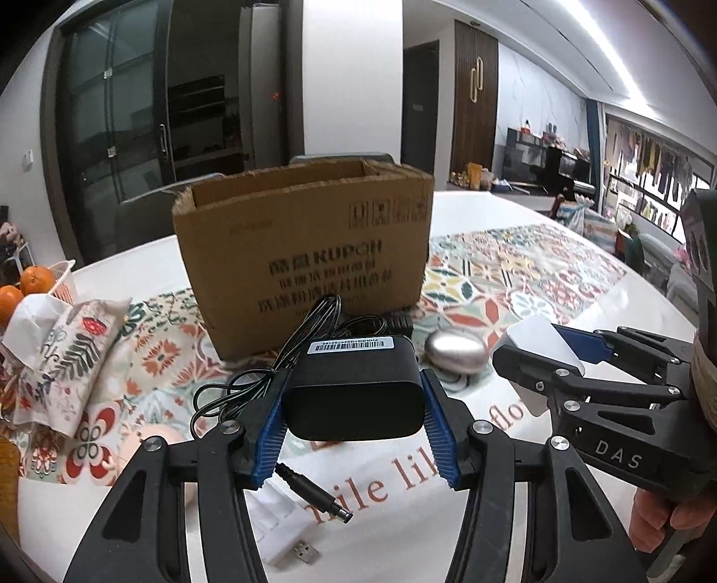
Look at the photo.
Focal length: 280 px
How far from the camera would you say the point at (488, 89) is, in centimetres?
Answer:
201.7
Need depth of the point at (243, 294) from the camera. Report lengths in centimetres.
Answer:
21.0
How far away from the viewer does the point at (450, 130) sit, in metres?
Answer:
2.302
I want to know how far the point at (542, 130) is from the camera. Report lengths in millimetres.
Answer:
2530
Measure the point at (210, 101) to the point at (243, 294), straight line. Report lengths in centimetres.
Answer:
347.4
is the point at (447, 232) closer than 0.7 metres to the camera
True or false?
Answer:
True.
